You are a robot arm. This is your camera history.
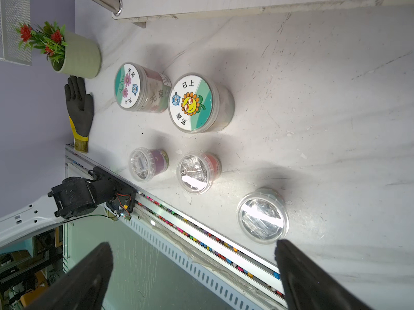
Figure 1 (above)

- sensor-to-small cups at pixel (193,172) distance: 30.0 cm
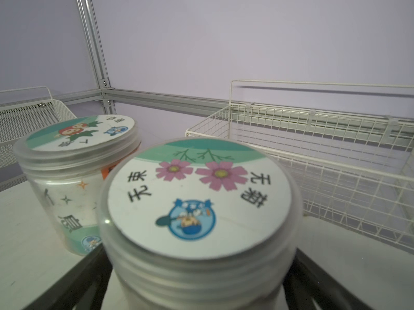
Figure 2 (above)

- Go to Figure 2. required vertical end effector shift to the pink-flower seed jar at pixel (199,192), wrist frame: 4.6 cm up
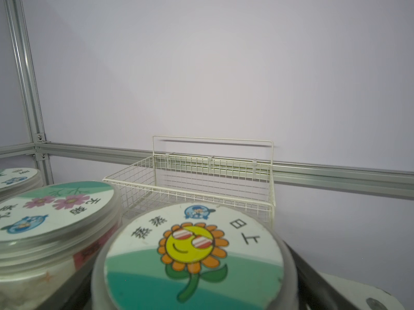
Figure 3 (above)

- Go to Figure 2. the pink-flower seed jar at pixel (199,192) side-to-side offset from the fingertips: 0.2 cm to the right
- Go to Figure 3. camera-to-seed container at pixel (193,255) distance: 7.1 cm
